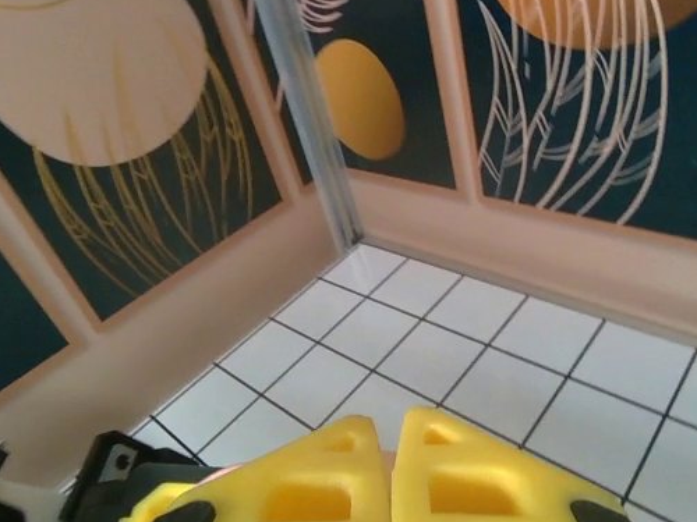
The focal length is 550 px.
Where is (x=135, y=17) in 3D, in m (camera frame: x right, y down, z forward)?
(-0.248, -0.285, 0.642)

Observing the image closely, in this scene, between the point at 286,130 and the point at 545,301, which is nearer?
the point at 545,301

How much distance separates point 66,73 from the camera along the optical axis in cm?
60.9

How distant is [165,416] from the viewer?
0.704 meters

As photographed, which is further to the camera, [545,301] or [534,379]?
[545,301]

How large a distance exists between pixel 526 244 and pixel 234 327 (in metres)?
0.425

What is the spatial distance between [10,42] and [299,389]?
1.597ft

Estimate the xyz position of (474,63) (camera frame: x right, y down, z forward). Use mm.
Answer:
(142, -222, 602)

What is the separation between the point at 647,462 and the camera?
48.8cm

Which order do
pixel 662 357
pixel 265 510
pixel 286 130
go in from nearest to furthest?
pixel 265 510 < pixel 662 357 < pixel 286 130

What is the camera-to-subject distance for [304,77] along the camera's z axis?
79.8 cm

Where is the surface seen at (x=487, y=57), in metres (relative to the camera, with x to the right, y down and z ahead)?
(0.152, -0.223, 0.586)

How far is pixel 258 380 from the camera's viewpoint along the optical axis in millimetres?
711

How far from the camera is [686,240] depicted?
1.784 ft

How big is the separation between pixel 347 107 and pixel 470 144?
212mm

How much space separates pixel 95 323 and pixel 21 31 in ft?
1.119

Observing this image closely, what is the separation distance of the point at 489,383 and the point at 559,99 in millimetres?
315

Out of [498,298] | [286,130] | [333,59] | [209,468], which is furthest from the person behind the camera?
[286,130]

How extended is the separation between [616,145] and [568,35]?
0.397 ft

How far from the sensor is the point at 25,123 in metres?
0.596

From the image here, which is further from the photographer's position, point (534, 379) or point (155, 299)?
point (155, 299)

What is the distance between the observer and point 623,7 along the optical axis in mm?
461

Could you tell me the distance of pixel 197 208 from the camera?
76.0 centimetres
